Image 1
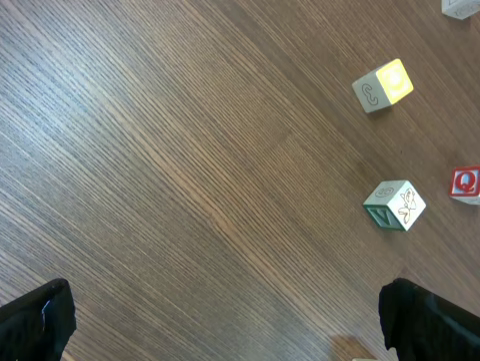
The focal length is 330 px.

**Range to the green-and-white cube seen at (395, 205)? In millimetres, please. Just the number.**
258

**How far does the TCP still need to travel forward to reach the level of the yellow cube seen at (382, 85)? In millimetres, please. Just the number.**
199

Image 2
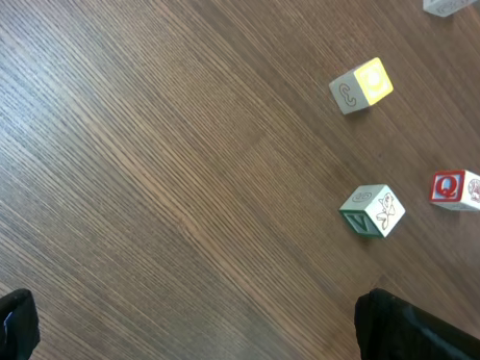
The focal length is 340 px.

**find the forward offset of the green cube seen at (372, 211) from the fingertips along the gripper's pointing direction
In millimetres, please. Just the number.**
153

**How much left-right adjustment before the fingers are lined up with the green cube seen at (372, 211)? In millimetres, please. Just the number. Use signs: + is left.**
-130

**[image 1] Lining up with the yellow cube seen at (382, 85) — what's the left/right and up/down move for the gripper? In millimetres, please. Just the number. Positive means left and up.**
[-122, +27]

